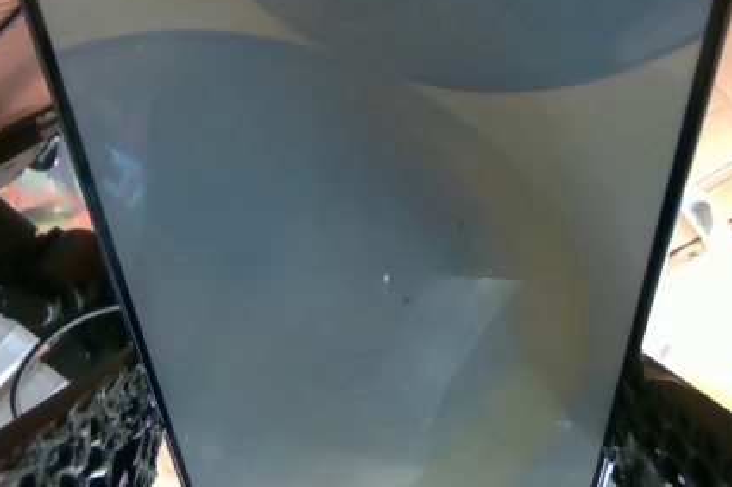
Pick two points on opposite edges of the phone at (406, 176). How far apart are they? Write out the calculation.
Actual size ≈ 7.7 cm
Endpoints: (80, 176), (686, 176)
Size in pixels = 686 - 80 = 606 px
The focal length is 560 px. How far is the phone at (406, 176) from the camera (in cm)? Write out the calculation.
Distance from the camera = focal length * actual size / size in pixels = 560 * 7.7 / 606 = 7.1 cm
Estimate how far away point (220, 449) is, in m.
0.096
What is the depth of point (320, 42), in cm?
6.4
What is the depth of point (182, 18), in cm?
6.3
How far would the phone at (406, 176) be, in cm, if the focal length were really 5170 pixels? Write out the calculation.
Distance from the camera = focal length * actual size / size in pixels = 5170 * 7.7 / 606 = 65.7 cm
